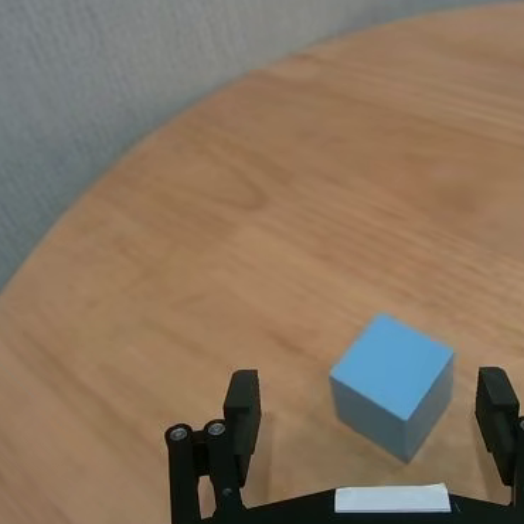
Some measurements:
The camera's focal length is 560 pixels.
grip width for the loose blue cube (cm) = 4
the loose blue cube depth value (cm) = 17
